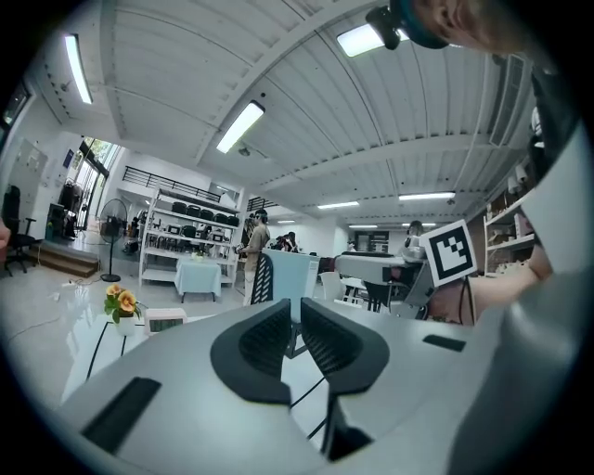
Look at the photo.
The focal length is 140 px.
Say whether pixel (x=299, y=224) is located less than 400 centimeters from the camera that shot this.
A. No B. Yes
A
